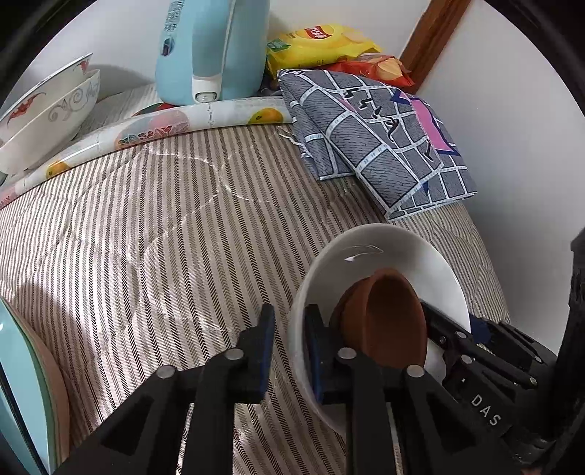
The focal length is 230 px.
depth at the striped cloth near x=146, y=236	0.14 metres
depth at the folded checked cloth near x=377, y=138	0.16 metres
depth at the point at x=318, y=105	0.17 metres
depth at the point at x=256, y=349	0.08 metres
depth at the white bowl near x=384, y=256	0.13 metres
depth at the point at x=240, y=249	0.16 metres
